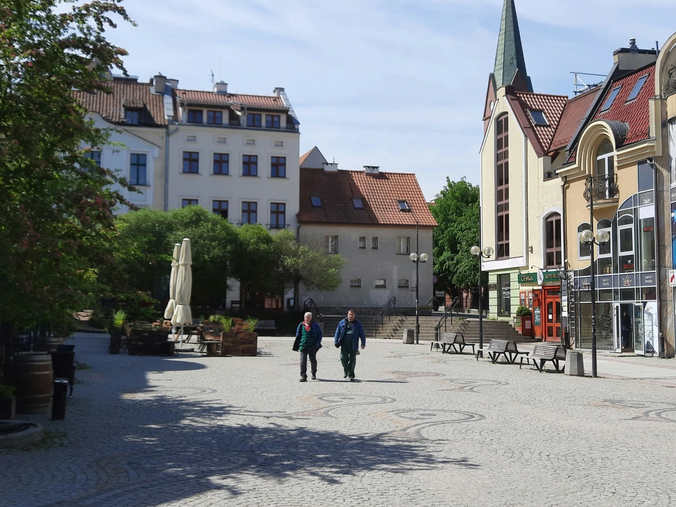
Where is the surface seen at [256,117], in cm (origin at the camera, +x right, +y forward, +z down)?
(-550, 5909, -921)

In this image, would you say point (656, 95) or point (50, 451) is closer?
point (50, 451)

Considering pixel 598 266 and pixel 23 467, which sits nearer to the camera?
pixel 23 467

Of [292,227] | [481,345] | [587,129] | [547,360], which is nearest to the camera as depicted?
[547,360]

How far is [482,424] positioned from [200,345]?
1897 cm

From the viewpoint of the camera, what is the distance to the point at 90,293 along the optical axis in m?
11.9

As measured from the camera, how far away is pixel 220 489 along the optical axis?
862cm

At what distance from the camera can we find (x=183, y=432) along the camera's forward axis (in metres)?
12.4

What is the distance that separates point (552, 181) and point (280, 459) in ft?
110

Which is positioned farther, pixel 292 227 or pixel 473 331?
pixel 292 227

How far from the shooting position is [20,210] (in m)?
10.8

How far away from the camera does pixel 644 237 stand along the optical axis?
33.4 metres

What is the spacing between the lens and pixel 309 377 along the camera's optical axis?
21.2m

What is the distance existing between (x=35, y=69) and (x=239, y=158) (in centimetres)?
4761

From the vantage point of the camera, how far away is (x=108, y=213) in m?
11.8

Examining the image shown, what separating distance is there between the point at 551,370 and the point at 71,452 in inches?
668

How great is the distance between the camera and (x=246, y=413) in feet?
47.8

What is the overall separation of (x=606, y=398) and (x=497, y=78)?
40289 mm

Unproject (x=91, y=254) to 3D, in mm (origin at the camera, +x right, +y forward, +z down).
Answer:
(-3253, 11698, 15)

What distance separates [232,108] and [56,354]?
4454 cm

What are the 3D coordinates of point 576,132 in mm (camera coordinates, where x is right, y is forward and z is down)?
(11295, 40550, -5742)

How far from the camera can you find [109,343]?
33636mm

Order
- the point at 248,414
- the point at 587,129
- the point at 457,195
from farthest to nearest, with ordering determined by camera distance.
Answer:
the point at 457,195, the point at 587,129, the point at 248,414
